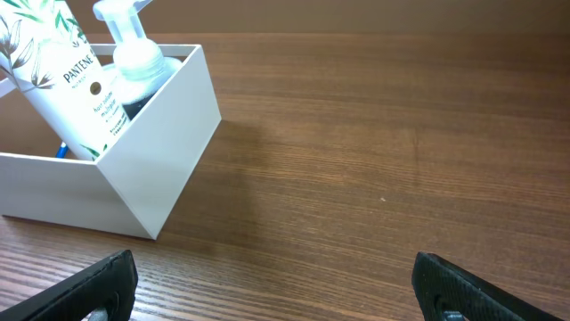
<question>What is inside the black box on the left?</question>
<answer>The box is white, not black; it holds toiletries.</answer>
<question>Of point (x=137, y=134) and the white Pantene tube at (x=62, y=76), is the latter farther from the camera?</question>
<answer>no</answer>
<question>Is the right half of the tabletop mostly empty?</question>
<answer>Yes, it is mostly empty.</answer>
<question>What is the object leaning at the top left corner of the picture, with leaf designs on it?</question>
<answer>It is a white Pantene tube.</answer>
